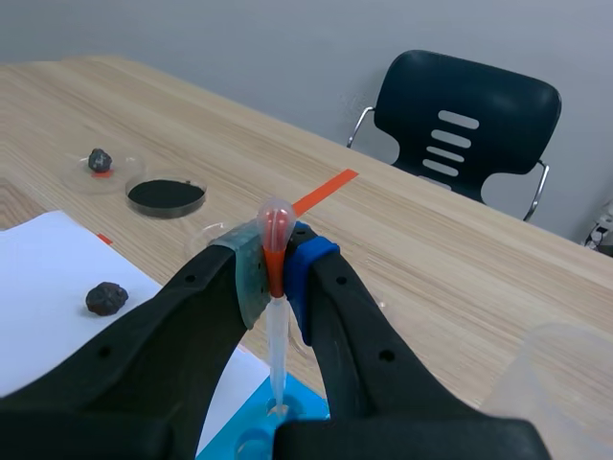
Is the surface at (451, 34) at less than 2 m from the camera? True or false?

True.

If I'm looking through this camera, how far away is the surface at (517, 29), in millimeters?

1040 mm.

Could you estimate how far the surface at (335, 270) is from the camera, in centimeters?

9 cm.

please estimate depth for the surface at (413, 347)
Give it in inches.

12 in.

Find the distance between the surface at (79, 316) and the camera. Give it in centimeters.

29 cm.

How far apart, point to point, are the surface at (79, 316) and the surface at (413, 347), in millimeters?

269 mm.

